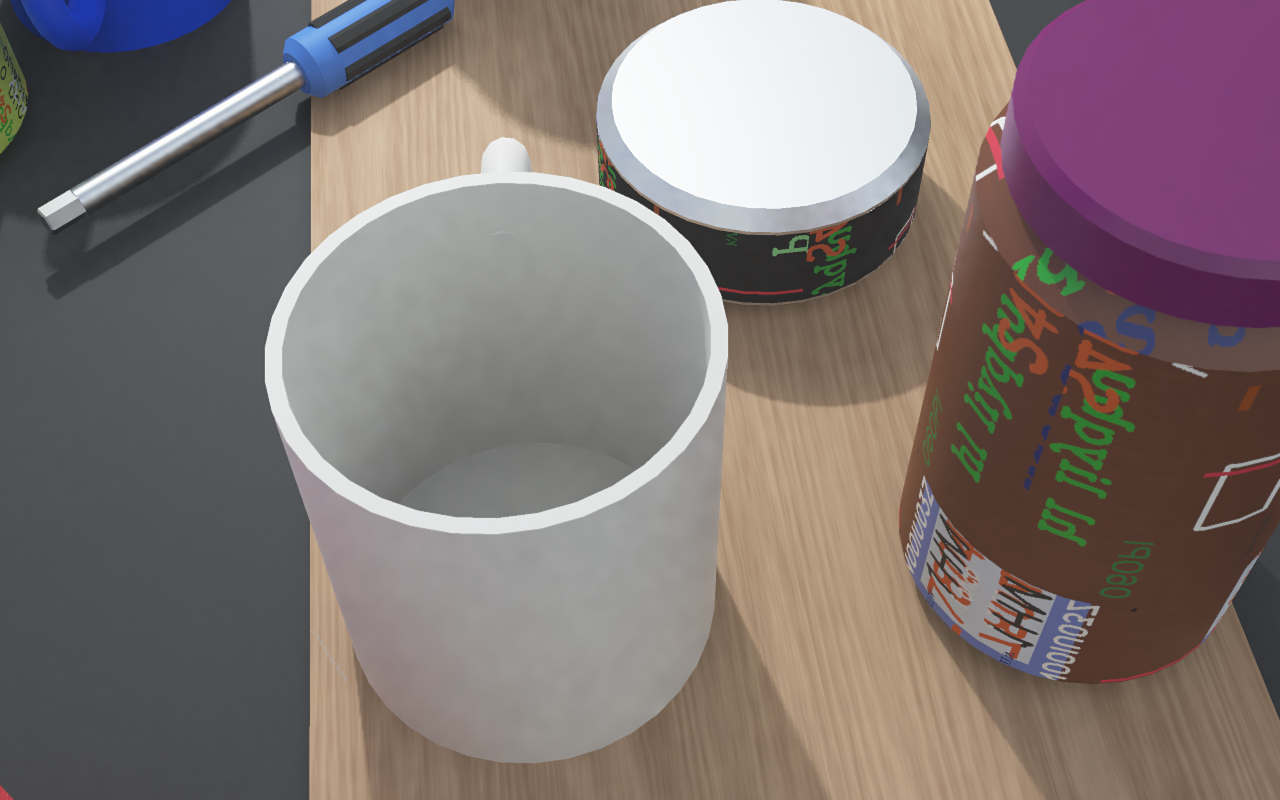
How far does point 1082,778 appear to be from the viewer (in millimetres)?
318

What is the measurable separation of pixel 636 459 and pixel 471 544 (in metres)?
0.109

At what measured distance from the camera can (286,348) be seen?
27.5 cm

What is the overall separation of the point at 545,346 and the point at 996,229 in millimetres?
114

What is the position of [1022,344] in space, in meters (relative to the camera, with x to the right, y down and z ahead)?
(0.064, -0.009, 0.258)

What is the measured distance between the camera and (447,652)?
11.20 inches

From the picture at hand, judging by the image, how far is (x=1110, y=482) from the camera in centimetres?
26.7

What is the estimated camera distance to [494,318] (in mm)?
327

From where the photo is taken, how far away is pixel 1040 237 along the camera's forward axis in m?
0.245

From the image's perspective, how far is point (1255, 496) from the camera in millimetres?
271

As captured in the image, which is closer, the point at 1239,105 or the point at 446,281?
the point at 1239,105

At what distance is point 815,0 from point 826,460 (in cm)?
16.9

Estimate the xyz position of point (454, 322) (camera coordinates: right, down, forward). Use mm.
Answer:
(-39, -16, 325)

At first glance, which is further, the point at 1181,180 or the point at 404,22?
the point at 404,22

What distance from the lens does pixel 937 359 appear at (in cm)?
29.9

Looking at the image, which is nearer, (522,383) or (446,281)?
(446,281)

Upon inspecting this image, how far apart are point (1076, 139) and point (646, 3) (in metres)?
0.249
